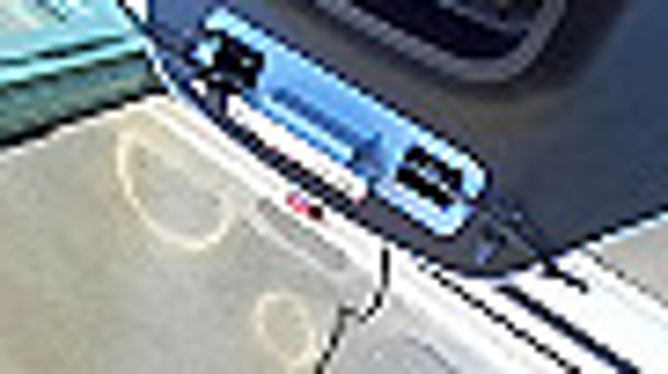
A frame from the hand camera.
How much distance separates the camera from the point at <289, 121>? [millimetres] Answer: 464
How much distance separates the camera from the point at <179, 275>? [millimetres] Answer: 1011
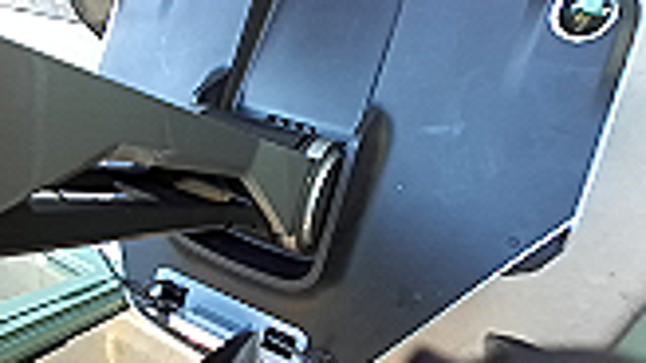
How much distance separates the camera from the point at <608, 84>? [millimetres] Answer: 343
How much distance separates the camera from the point at <68, 293>? [millimetres] Answer: 850
